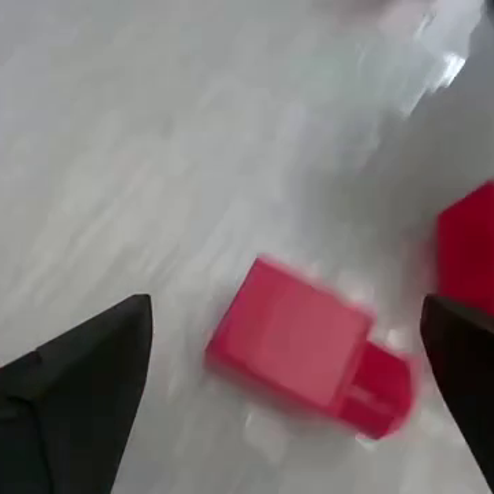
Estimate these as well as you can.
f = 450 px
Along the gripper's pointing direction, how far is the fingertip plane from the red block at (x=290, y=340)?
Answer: 0.011 m.
